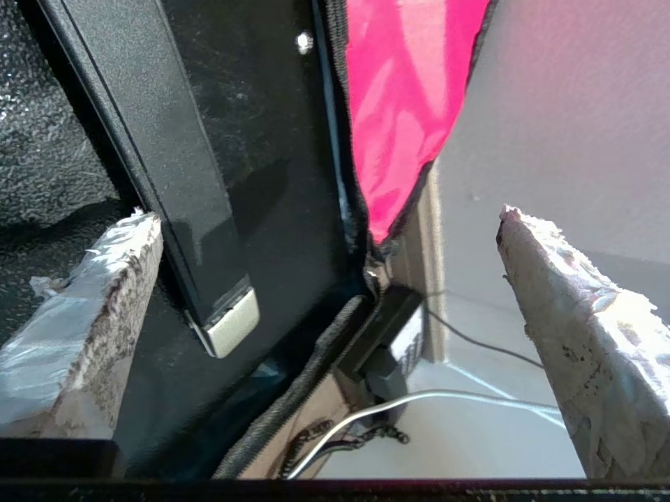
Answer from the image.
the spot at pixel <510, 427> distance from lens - 70.3 centimeters
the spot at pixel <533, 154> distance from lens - 40.4 centimeters
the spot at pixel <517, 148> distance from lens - 40.9 centimeters
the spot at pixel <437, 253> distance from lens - 59.4 centimeters
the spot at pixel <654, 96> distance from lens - 31.7 centimeters
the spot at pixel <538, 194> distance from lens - 43.2 centimeters
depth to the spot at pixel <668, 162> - 34.3 centimeters
